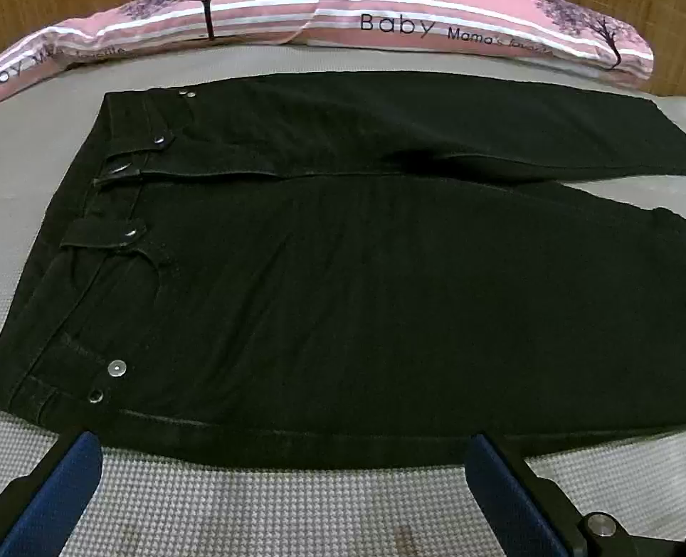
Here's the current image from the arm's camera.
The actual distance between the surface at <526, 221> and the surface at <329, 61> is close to 32.6 centimetres.
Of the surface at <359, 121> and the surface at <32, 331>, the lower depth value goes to the surface at <32, 331>.
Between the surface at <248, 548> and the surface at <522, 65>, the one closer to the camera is the surface at <248, 548>.
